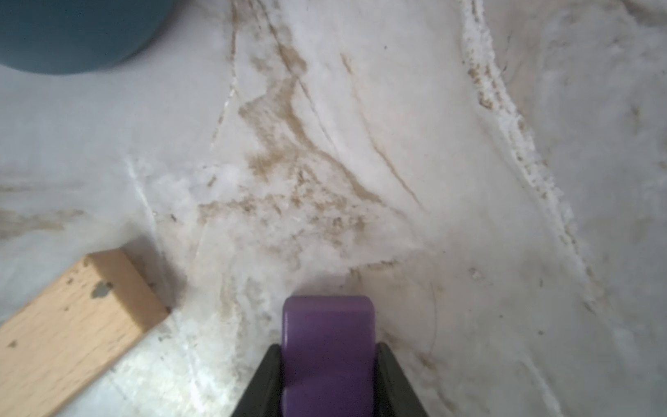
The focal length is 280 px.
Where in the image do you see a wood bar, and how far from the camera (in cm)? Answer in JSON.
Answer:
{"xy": [48, 341], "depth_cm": 8.1}

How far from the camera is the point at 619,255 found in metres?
0.107

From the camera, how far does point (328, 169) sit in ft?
0.335

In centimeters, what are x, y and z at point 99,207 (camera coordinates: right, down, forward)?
(-8.4, 0.0, 9.7)

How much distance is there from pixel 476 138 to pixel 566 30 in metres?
0.055

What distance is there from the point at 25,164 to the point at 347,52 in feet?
0.403

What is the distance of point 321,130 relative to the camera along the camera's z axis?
0.336 ft

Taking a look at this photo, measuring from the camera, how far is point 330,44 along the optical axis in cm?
10.3

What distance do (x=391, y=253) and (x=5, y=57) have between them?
13.0 centimetres

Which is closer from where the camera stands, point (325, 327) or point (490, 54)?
point (325, 327)

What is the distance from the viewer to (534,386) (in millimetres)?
104

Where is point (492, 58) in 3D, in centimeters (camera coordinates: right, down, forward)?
(6.1, -5.4, 10.6)

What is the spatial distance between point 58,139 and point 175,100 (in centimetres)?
4.4

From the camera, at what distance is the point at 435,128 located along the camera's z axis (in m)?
0.105

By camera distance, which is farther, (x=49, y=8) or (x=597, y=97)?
(x=597, y=97)

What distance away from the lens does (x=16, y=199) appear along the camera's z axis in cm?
9.6

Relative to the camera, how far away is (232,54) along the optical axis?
10.1 cm
